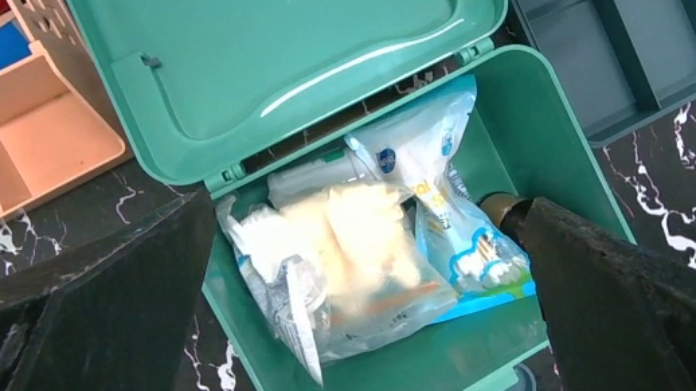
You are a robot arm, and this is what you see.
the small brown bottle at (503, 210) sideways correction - Right 8.8 centimetres
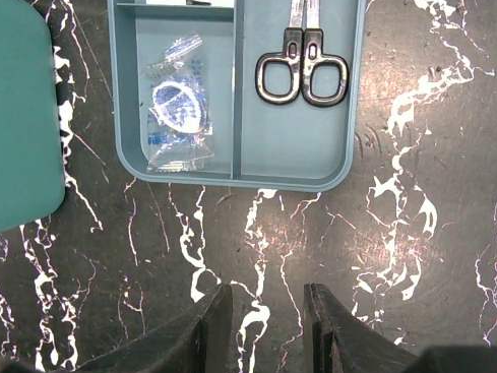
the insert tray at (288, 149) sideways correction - Right 1.0 centimetres
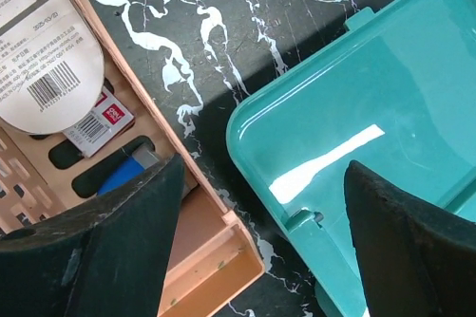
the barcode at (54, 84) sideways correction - Left 11.3 centimetres
